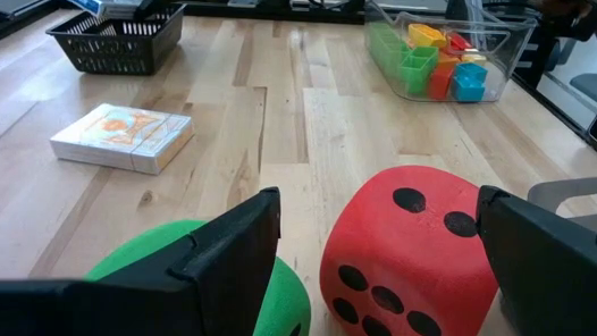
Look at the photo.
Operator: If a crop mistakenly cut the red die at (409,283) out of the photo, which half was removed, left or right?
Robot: Right.
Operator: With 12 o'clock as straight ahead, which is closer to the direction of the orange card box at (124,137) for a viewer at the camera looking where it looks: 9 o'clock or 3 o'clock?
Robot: 9 o'clock.
